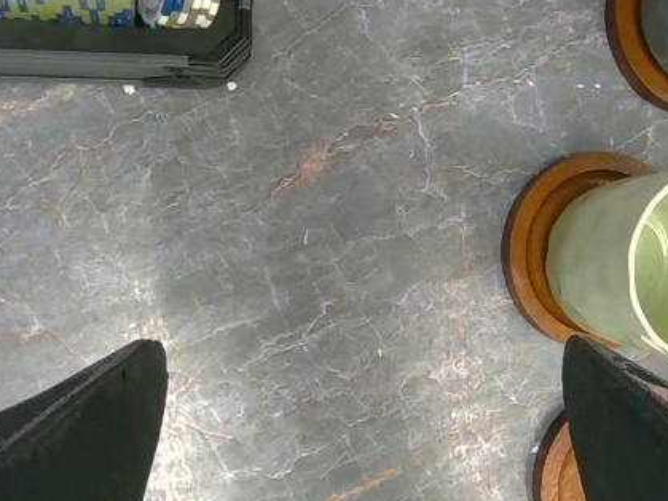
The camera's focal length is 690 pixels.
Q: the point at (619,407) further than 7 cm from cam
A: Yes
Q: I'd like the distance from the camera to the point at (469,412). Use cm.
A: 37.4
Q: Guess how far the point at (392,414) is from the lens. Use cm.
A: 36.7
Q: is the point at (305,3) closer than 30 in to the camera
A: Yes
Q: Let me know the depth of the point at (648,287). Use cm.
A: 37.7
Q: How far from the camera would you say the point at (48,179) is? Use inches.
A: 13.3
